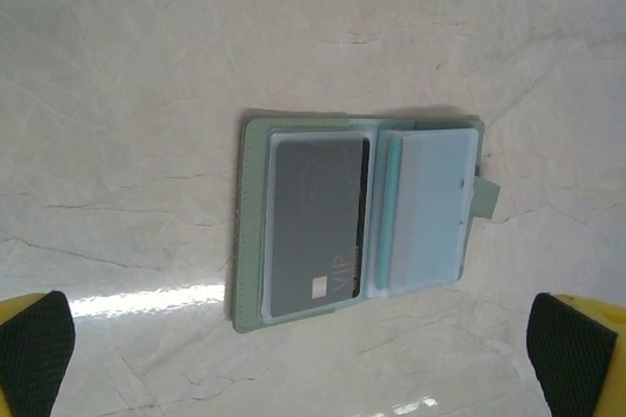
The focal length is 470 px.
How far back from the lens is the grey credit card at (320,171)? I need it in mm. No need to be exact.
That's 227 mm.
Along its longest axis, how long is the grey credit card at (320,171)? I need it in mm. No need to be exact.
87 mm, roughly.
